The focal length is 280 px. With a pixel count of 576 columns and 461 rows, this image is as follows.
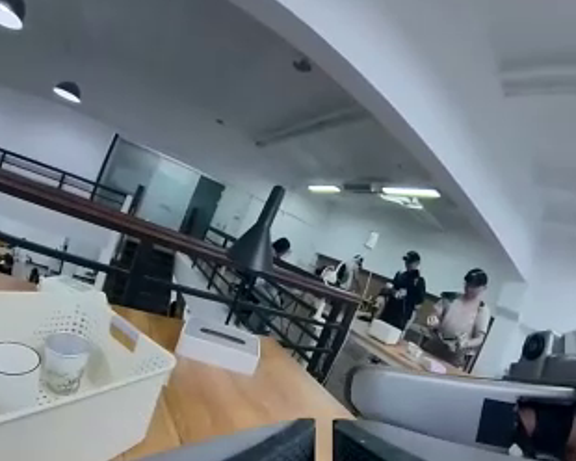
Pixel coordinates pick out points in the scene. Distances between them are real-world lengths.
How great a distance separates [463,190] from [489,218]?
25.70 inches

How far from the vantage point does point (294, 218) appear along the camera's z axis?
6.324 metres

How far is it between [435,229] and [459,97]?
3.631 meters

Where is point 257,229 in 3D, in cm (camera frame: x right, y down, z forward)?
(-8.5, -0.3, 77.9)

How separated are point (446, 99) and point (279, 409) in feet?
7.601

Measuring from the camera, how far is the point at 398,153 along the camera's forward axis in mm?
4418

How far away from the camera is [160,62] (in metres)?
4.286

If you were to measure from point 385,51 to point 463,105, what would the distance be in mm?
979

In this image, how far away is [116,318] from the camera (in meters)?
0.407

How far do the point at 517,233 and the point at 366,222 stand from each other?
3393mm

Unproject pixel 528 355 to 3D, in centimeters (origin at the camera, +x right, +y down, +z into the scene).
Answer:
(15.1, 7.4, 12.6)

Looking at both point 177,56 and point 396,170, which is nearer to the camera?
point 177,56

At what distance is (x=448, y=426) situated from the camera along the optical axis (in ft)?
0.282

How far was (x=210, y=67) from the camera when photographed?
4174mm

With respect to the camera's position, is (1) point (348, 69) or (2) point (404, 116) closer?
(1) point (348, 69)

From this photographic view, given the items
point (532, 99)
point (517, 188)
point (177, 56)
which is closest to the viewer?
point (532, 99)

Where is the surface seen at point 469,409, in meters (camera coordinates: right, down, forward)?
(0.075, 0.073, 0.086)

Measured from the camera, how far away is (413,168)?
463.0cm

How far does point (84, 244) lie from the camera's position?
4.655 m

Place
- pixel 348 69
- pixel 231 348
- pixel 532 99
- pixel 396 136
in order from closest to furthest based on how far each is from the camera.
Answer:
pixel 231 348, pixel 348 69, pixel 396 136, pixel 532 99

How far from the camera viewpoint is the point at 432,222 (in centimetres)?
516.1

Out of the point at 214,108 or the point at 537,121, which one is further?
the point at 214,108

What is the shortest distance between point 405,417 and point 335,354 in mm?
1784
